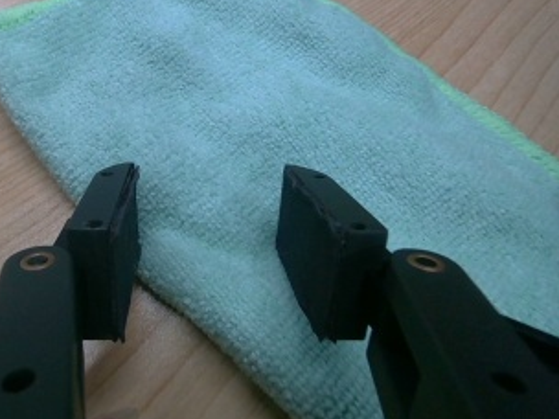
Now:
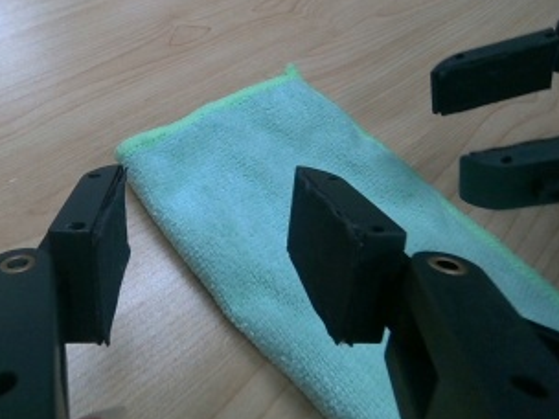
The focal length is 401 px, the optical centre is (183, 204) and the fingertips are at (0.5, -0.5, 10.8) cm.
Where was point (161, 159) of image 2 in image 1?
[28, 46]
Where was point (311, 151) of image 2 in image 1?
[247, 24]
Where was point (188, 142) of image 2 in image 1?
[68, 22]
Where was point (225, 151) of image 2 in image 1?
[123, 32]
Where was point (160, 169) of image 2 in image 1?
[26, 61]
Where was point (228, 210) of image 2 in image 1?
[122, 110]
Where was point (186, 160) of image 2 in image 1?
[67, 48]
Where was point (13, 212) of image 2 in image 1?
out of view
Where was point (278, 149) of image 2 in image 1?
[200, 26]
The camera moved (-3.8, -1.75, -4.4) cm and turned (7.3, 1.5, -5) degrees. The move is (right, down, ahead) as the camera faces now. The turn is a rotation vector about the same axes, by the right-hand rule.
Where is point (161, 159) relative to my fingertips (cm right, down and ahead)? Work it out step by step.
In image 1: (28, 46)
Lens distortion: small
Corrected for the turn = (28, 46) rotated by (-7.3, -1.5, 5) degrees = (34, 89)
Shift in x = 34 - 161 = -127 px
Pixels from centre = 34 - 183 = -149 px
Depth = (focal length * move right - pixels from centre * move ahead) / shift = (401 * (-3.8) - (-149) * (-4.4)) / (-127) = (-1523.8 - 655.6) / (-127) = -2179.4 / (-127) = 17.2 cm
Right of the camera = (x - centre x) * depth / focal length = (161 - 183) * 17.2 / 401 = -0.9 cm
Down from the camera = (y - centre y) * depth / focal length = (159 - 204) * 17.2 / 401 = -1.9 cm
From the fingertips = (right, down, depth) - fingertips = (-0.9, -1.9, 17.2) - (0.5, -0.5, 10.8) = (-1.4, -1.4, 6.4) cm
Between the fingers? no
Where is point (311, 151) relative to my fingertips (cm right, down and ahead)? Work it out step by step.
In image 1: (247, 24)
Lens distortion: small
Corrected for the turn = (247, 24) rotated by (-7.3, -1.5, 5) degrees = (246, 88)
Shift in x = 246 - 311 = -65 px
Pixels from centre = 246 - 183 = 63 px
Depth = (focal length * move right - pixels from centre * move ahead) / shift = (401 * (-3.8) - 63 * (-4.4)) / (-65) = (-1523.8 - (-277.2)) / (-65) = -1246.6 / (-65) = 19.2 cm
Right of the camera = (x - centre x) * depth / focal length = (311 - 183) * 19.2 / 401 = 6.1 cm
Down from the camera = (y - centre y) * depth / focal length = (151 - 204) * 19.2 / 401 = -2.5 cm
From the fingertips = (right, down, depth) - fingertips = (6.1, -2.5, 19.2) - (0.5, -0.5, 10.8) = (5.6, -2.0, 8.4) cm
Between the fingers? no
